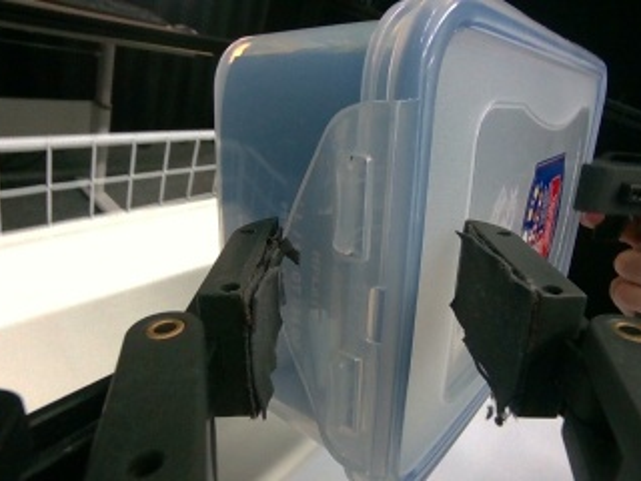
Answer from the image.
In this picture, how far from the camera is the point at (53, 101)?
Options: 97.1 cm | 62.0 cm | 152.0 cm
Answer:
152.0 cm
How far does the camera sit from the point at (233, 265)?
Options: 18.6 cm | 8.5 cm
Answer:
8.5 cm
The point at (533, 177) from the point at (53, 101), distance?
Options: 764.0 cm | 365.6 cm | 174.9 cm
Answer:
174.9 cm
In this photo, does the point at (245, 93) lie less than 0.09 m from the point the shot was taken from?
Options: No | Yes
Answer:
No
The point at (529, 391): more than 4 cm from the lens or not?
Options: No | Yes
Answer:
Yes
